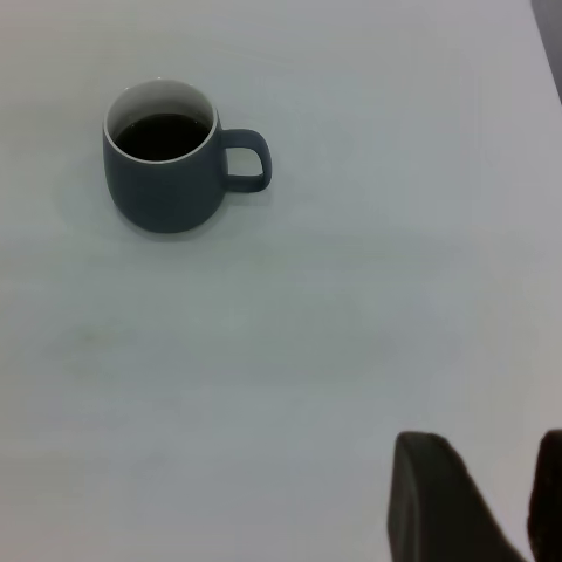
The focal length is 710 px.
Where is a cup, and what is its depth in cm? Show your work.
Position in the image: (166, 196)
Opposite edges: (141, 84), (213, 213)
Apparent span = √((213 − 141)² + (213 − 84)²) = 148 px
Physical span ≈ 11.0 cm
Distance = focal length × physical span ÷ apparent span = 710 × 11.0 ÷ 148 = 52.8 cm
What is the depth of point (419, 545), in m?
0.087
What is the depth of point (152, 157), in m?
0.531
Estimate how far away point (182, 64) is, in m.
0.650
